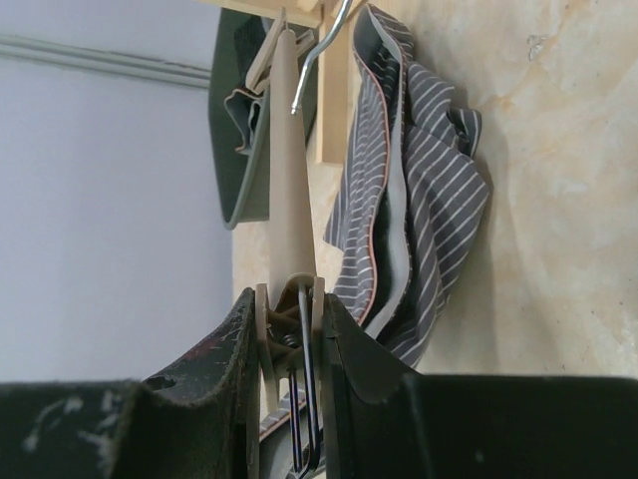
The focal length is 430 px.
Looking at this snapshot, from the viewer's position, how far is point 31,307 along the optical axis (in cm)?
68.6

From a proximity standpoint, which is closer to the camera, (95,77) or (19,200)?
(19,200)

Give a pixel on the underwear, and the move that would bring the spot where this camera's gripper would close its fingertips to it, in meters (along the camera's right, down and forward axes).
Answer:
(431,195), offset (0.065, -0.044, 0.074)

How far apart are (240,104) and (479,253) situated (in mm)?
399

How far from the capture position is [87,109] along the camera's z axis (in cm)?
79.5

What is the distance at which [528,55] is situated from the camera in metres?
0.20

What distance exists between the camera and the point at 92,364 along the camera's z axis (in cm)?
70.1

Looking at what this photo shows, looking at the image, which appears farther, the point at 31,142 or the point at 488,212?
the point at 31,142

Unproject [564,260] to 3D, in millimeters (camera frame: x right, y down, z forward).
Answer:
(104, 9, 183)

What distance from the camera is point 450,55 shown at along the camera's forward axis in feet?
0.84

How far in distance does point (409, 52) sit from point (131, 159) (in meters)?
0.68

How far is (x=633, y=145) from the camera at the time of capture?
0.16m

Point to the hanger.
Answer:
(289,189)

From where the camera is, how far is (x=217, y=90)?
71.8cm

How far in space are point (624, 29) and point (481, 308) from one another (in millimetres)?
134

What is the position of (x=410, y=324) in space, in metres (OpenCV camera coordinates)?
(0.046, 0.043, 0.216)

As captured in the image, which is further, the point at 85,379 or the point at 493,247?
the point at 85,379

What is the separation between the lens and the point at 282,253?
144 millimetres

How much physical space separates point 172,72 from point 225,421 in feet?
3.00
